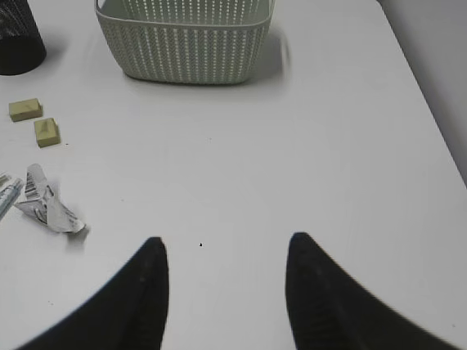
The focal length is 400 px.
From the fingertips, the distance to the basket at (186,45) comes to 38.1 cm.
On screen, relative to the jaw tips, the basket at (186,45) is higher.
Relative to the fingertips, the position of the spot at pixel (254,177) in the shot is higher.
